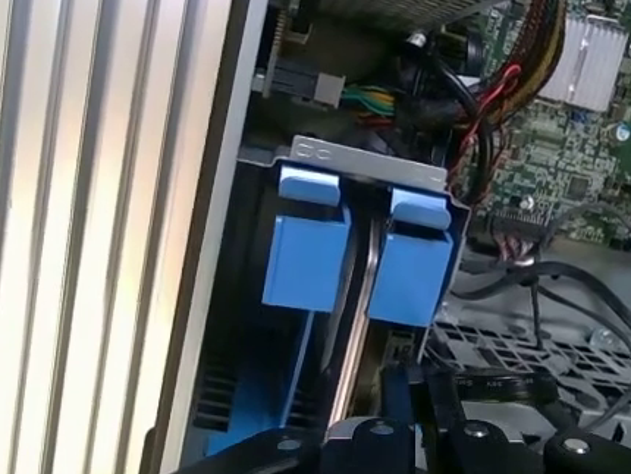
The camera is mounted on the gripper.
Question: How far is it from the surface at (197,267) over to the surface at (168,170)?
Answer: 0.176 meters

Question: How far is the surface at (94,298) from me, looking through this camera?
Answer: 0.322 meters

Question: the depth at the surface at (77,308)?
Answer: 0.322 meters

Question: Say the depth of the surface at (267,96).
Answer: 0.166 meters

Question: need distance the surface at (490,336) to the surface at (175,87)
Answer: 0.216 meters

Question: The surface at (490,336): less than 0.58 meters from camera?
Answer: yes

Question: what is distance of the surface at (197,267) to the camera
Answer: 0.148 meters

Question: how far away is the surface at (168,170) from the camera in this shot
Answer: 0.312 meters

